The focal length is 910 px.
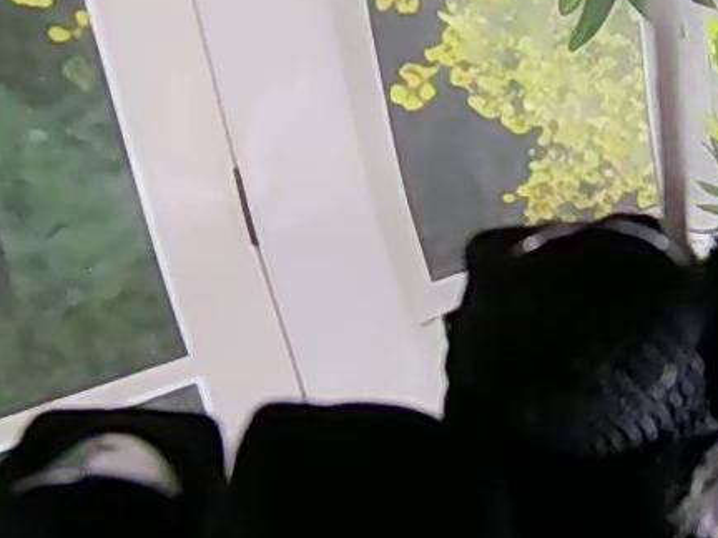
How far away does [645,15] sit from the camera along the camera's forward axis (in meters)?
0.520

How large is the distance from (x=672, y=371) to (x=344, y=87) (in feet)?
1.295

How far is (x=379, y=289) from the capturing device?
476mm

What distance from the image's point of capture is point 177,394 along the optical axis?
17.34 inches

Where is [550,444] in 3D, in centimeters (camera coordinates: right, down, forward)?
(1.6, 1.4, 7.4)

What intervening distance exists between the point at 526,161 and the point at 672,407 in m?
0.439

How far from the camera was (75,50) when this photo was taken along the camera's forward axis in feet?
1.342

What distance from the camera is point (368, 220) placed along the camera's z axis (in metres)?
0.470

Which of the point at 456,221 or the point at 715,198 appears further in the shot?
the point at 715,198

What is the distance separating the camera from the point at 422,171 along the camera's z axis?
0.479 metres

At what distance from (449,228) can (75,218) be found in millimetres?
189

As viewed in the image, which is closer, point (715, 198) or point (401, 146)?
point (401, 146)

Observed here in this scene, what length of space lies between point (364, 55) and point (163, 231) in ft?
0.435

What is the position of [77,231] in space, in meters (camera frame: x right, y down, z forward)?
(-0.124, -0.017, 0.418)

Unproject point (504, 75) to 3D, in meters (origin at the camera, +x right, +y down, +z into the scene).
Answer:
(0.081, -0.106, 0.491)

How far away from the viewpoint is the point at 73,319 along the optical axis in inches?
16.57

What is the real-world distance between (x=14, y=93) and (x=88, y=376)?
0.421ft

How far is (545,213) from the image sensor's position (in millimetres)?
514

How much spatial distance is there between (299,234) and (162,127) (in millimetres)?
84

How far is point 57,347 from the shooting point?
0.420 meters
